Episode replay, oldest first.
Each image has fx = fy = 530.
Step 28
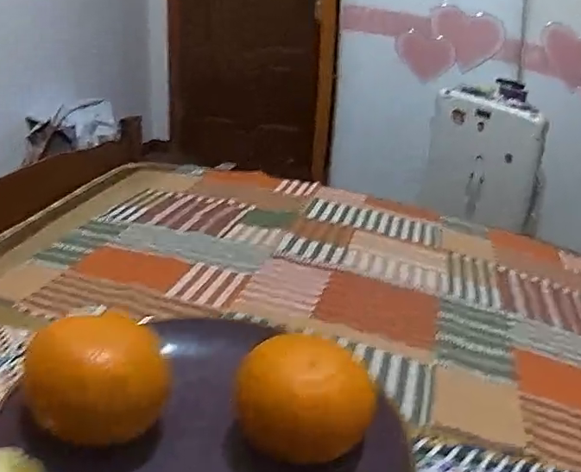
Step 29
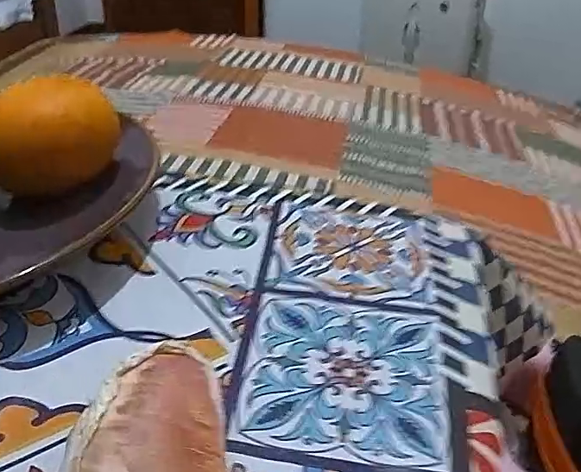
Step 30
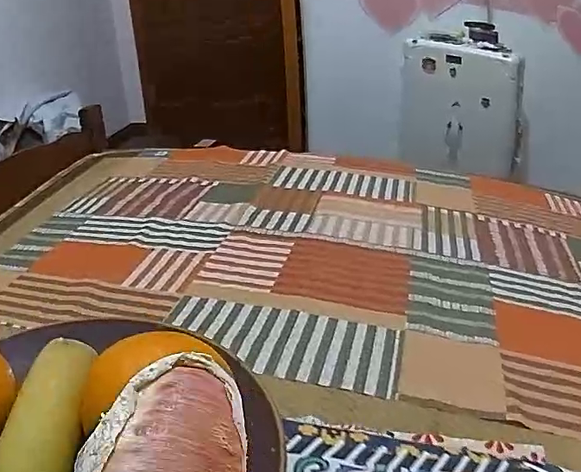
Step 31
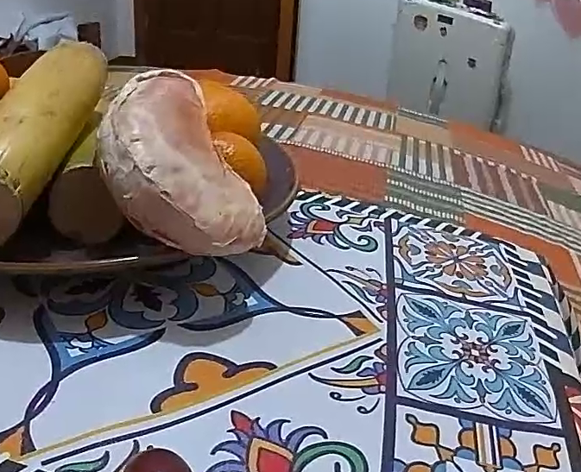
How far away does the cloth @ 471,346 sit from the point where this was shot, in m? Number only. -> 0.20
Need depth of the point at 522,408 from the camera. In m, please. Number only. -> 0.17
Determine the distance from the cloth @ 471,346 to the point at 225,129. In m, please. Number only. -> 0.14
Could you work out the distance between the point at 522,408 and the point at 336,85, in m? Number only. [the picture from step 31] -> 2.05
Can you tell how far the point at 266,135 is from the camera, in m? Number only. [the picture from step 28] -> 2.77
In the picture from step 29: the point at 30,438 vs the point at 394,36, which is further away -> point at 394,36
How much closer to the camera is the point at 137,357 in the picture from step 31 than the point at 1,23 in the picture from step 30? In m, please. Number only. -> 1.58
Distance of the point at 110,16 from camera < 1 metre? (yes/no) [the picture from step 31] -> No.
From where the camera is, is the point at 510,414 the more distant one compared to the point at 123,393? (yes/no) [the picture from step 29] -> Yes.
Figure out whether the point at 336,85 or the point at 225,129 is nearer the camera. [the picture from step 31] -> point at 225,129
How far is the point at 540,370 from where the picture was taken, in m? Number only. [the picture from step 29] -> 0.34
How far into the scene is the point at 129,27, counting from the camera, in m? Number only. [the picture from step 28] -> 2.48
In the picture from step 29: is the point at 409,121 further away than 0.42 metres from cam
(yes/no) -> Yes.
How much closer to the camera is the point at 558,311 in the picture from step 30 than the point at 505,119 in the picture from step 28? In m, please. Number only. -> 0.86
